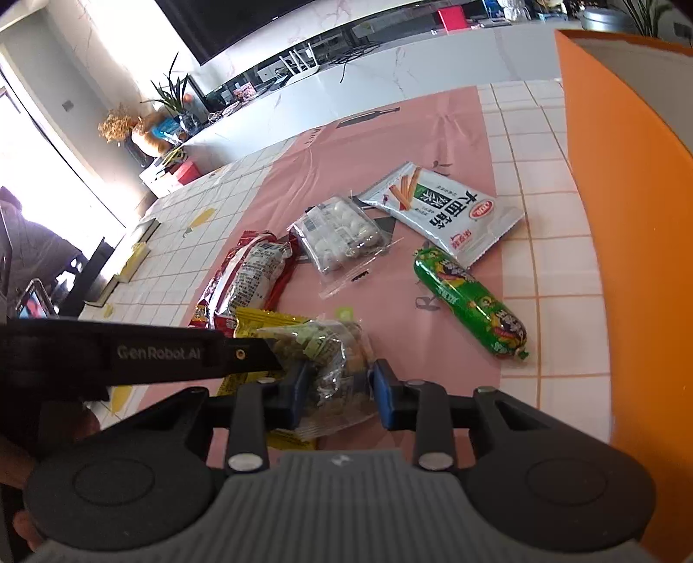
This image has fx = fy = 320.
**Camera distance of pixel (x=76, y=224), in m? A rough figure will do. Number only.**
2.01

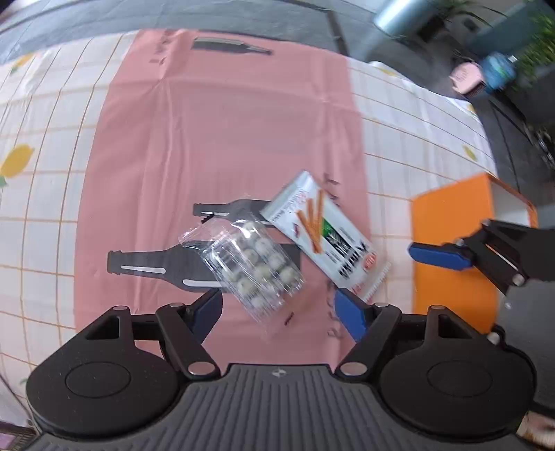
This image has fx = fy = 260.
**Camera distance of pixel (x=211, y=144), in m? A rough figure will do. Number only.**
0.20

